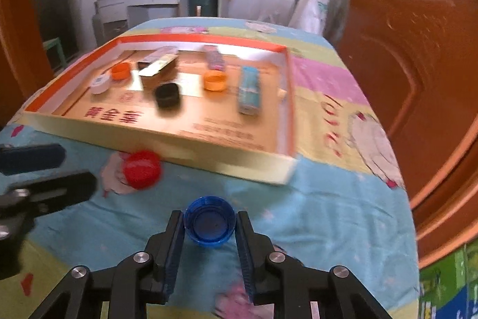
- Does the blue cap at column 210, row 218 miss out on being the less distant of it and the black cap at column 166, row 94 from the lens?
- No.
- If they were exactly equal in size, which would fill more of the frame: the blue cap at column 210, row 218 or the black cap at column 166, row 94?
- The blue cap.
